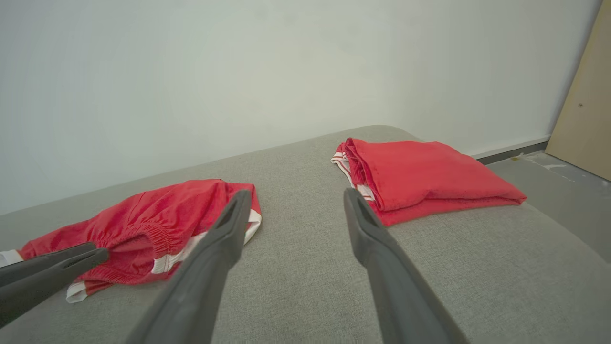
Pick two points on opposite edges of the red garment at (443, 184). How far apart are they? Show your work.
Real size ≈ 20.9 cm
Edges: (350, 180), (516, 188)
Size in the image = sqrt((516 - 350)^2 + (188 - 180)^2) = 166 px
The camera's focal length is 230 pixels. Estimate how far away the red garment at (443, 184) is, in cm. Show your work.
Distance = focal length * real size / size in the image = 230 * 20.9 / 166 = 29.0 cm
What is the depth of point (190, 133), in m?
0.635
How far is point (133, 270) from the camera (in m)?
0.246
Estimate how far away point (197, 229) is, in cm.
25.9
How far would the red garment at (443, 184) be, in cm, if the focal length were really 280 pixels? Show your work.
Distance = focal length * real size / size in the image = 280 * 20.9 / 166 = 35.3 cm
